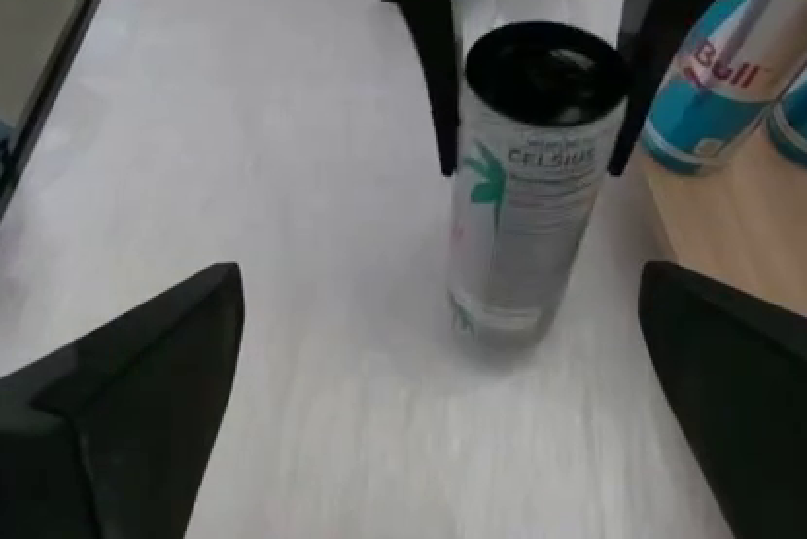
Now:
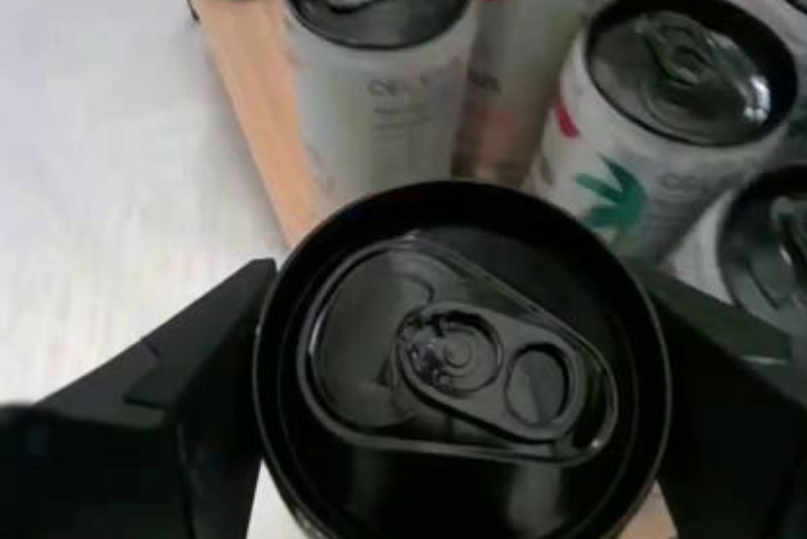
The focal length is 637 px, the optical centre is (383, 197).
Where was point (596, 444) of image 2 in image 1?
moved
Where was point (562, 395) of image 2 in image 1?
moved
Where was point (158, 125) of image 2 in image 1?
hidden
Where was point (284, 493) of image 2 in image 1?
moved
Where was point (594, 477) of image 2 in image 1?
on the gripper
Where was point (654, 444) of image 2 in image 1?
on the gripper
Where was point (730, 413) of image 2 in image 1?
on the gripper
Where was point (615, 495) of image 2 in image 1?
on the gripper
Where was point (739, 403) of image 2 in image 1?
on the gripper
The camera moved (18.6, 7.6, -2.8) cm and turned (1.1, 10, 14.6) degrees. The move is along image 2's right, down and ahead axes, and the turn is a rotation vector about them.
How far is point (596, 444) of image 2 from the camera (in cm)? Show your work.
In image 1: it moved, so can't triangulate
Depth ~ 7.9 cm
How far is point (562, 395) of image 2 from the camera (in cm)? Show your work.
In image 1: it moved, so can't triangulate
Depth ~ 8.3 cm
